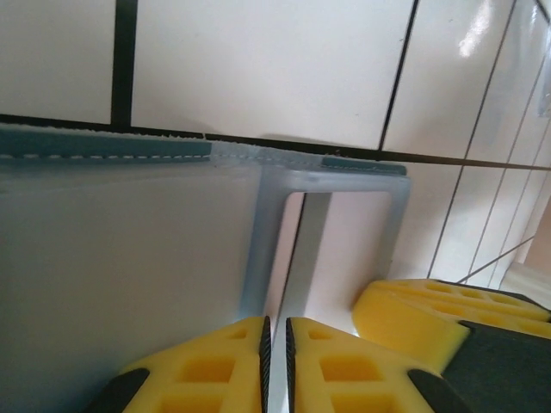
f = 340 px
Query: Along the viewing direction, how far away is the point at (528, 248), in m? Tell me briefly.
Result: Along the camera's viewing axis, the point at (528, 248) is 0.497 m out.
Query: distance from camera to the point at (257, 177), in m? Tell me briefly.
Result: Relative to the camera, the point at (257, 177) sits at a depth of 0.087 m.
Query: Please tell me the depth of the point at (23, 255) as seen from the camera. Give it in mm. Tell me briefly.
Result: Looking through the camera, the point at (23, 255) is about 57 mm away.
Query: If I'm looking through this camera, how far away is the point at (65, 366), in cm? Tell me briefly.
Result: Relative to the camera, the point at (65, 366) sits at a depth of 6.6 cm.
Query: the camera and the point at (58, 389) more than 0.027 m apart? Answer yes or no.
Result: Yes
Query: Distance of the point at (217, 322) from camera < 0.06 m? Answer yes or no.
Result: No
